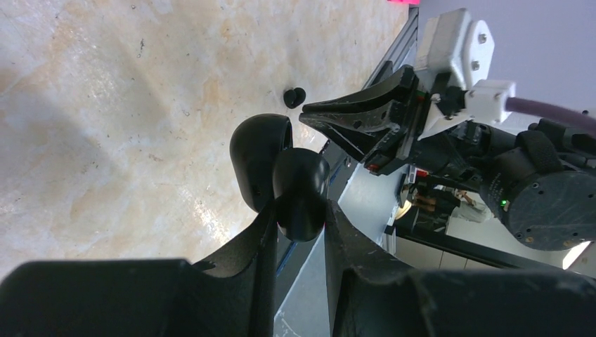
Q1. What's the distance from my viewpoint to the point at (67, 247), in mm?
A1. About 170 mm from the camera.

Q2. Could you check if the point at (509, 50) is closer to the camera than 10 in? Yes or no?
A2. No.

